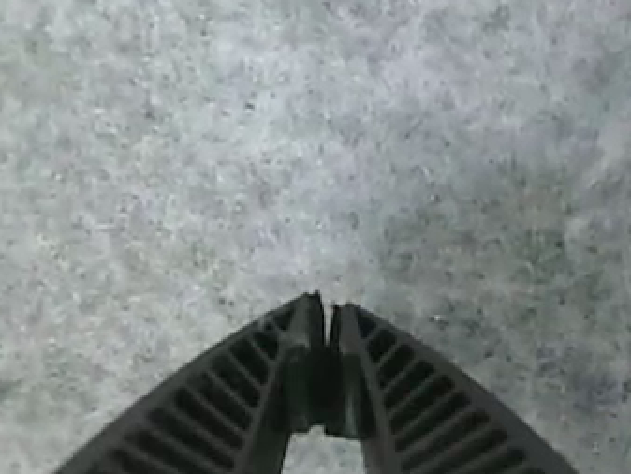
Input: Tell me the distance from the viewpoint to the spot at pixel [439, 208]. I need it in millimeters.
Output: 147
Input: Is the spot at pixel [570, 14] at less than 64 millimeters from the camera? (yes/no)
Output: No.
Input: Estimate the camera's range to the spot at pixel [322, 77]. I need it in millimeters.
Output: 153
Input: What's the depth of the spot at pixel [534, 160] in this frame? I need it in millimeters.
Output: 144
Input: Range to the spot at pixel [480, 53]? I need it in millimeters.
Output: 147
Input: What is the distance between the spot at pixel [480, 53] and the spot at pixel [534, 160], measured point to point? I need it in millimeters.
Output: 21
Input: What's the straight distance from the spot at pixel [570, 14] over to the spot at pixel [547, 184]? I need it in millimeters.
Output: 31
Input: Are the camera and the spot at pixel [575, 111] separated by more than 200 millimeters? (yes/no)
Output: No.
